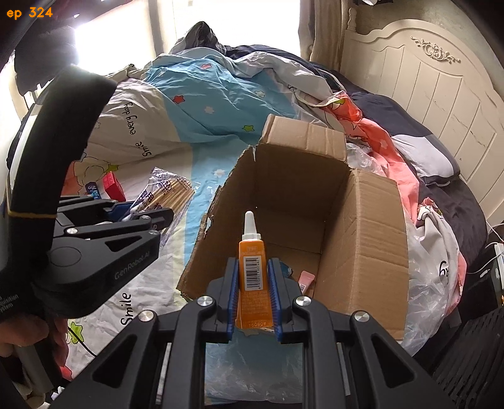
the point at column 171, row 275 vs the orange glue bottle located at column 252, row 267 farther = point at column 171, row 275
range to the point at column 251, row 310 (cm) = 10
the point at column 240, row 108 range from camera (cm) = 49
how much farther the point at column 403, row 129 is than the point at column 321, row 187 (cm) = 26
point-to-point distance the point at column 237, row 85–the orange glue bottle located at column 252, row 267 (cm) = 54
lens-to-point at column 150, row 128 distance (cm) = 47
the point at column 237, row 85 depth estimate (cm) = 47
